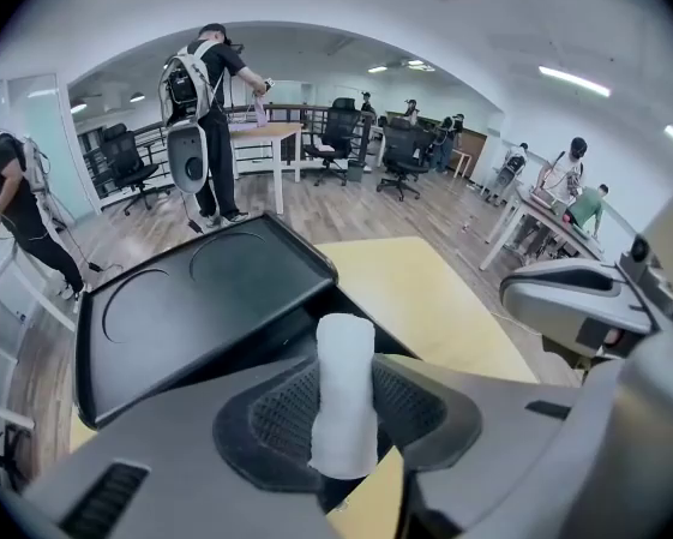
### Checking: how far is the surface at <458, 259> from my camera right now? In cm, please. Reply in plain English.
The surface at <458, 259> is at a depth of 156.1 centimetres.

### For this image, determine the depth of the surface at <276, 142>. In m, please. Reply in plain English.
From where the picture was taken, the surface at <276, 142> is about 1.220 metres away.

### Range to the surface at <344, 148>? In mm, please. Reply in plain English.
In this image, the depth of the surface at <344, 148> is roughly 2194 millimetres.

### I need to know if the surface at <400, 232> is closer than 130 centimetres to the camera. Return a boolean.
false

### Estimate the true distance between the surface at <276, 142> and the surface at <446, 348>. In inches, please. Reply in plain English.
The surface at <276, 142> and the surface at <446, 348> sit about 63.7 inches from each other.

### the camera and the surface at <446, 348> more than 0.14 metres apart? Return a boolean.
true

